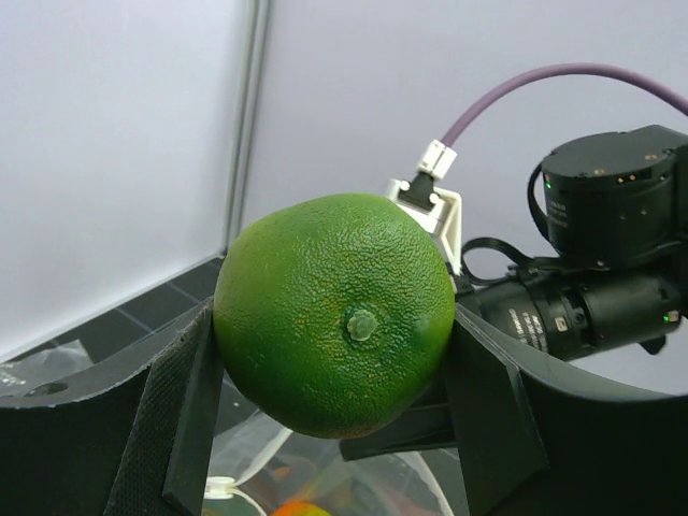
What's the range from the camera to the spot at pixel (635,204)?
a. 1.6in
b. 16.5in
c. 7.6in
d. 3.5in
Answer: c
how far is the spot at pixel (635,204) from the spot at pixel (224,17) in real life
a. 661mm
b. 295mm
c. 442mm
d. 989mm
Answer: a
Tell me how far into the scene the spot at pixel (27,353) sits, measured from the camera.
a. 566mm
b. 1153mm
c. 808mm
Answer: a
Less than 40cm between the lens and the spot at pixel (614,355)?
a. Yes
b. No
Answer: b
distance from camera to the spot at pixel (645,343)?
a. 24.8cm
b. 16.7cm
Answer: a
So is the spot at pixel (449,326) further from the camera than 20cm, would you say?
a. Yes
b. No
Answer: b
